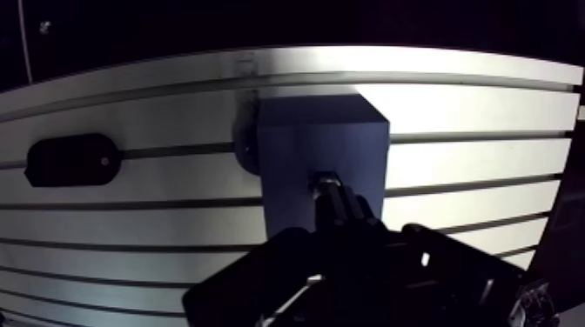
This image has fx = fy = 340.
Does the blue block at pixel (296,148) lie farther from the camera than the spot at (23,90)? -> No
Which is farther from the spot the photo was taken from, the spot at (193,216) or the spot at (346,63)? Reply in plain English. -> Of the two, the spot at (193,216) and the spot at (346,63), the farther is the spot at (193,216).
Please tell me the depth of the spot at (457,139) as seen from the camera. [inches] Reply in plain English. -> The scene depth at the spot at (457,139) is 10.3 inches.
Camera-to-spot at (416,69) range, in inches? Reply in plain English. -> From the look of it, the spot at (416,69) is 9.1 inches from the camera.
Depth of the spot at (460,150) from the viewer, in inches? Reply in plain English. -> The distance between the lens and the spot at (460,150) is 10.3 inches.
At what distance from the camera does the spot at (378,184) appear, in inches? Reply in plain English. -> From the look of it, the spot at (378,184) is 7.6 inches from the camera.
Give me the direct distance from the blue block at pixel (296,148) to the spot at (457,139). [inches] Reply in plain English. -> The straight-line distance between the blue block at pixel (296,148) and the spot at (457,139) is 6.5 inches.
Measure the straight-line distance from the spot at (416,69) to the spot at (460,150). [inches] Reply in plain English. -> A string stretched from the spot at (416,69) to the spot at (460,150) would measure 3.4 inches.
